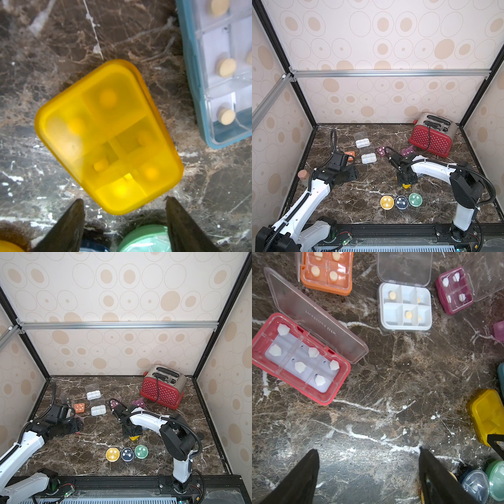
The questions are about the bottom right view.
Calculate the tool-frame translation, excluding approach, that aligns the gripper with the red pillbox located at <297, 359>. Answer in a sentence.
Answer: Move the gripper 95 mm left and 24 mm up.
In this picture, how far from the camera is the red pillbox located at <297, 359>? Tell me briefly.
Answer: Looks like 190 mm.
